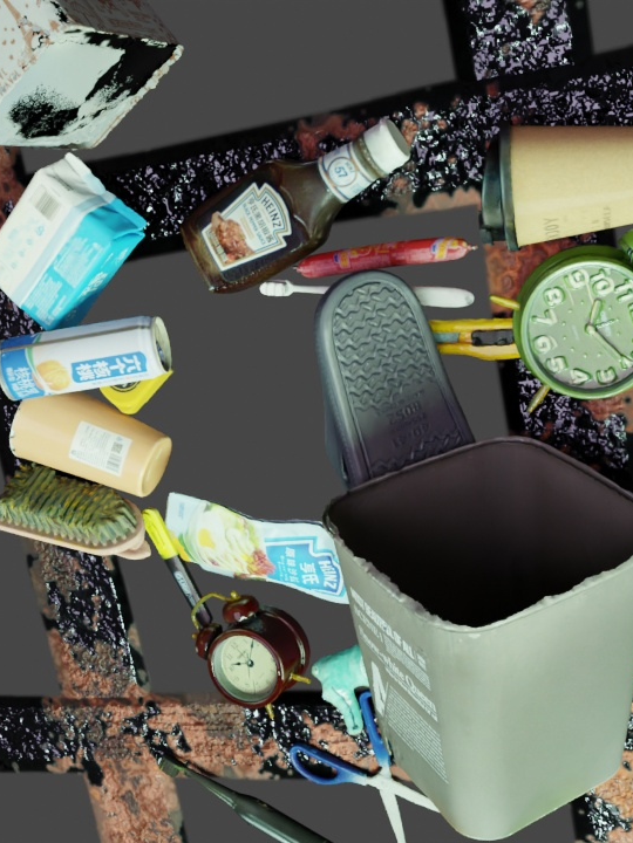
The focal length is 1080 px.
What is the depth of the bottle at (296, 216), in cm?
85.2
